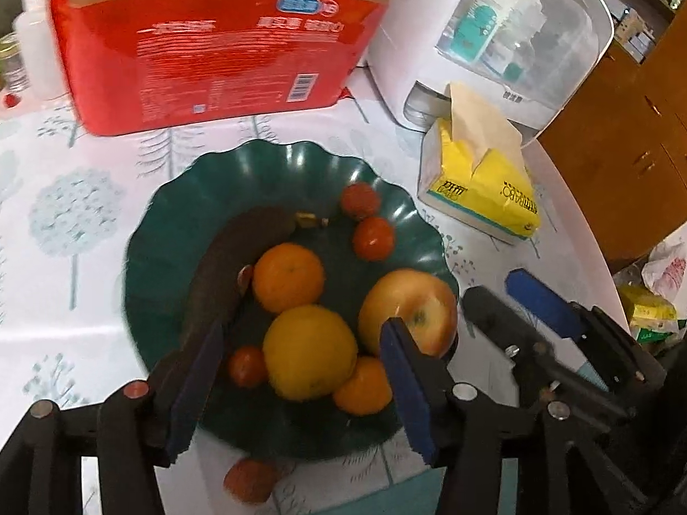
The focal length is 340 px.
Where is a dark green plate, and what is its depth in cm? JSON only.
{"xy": [302, 177], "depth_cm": 28.6}
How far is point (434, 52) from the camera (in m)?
0.274
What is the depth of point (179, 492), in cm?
15.8
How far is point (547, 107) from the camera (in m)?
0.319
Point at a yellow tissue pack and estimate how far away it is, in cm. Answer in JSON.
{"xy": [474, 177], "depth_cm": 28.5}
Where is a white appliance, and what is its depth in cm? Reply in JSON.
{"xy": [489, 16], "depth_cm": 30.4}
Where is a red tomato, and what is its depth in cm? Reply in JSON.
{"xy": [373, 237], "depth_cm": 25.2}
